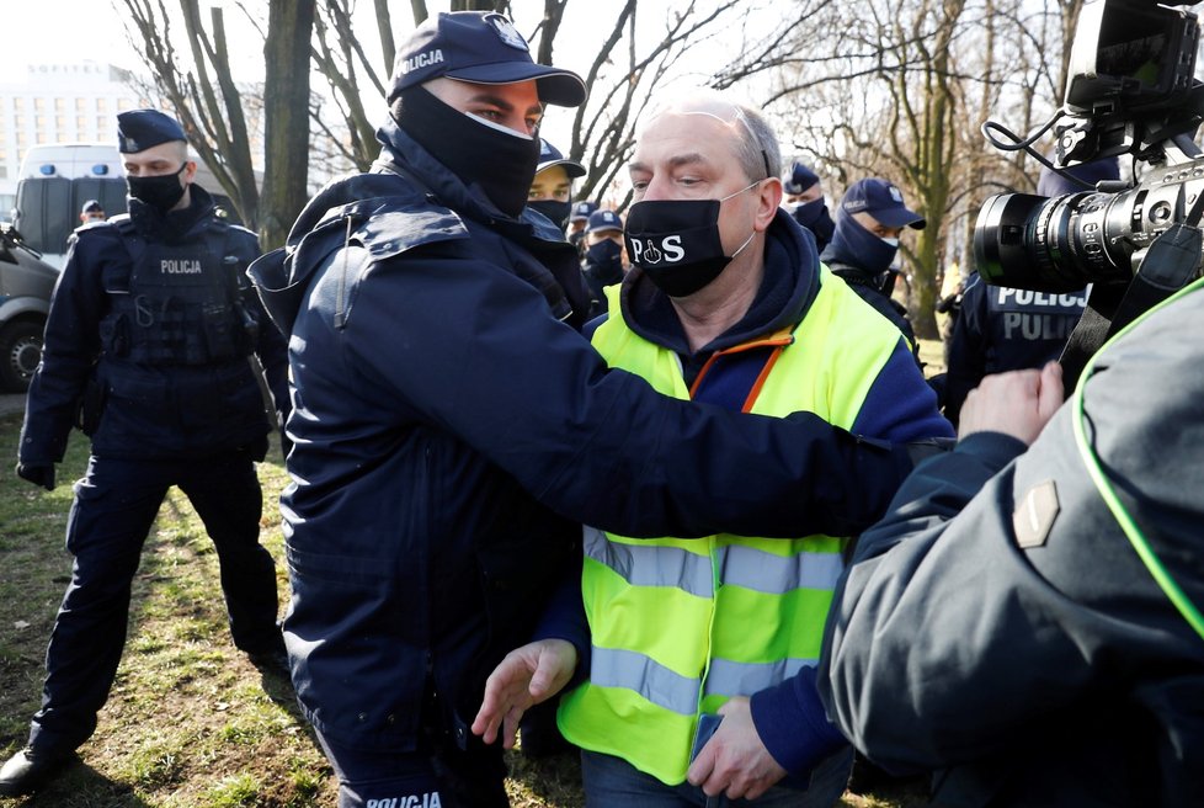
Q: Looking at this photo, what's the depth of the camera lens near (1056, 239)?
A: It's roughly 131.4cm from the lens.
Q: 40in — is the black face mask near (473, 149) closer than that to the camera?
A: Nope.
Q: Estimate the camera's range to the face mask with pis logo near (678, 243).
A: 167.9cm from the camera.
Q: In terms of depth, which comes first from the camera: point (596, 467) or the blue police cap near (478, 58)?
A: Point (596, 467), I think.
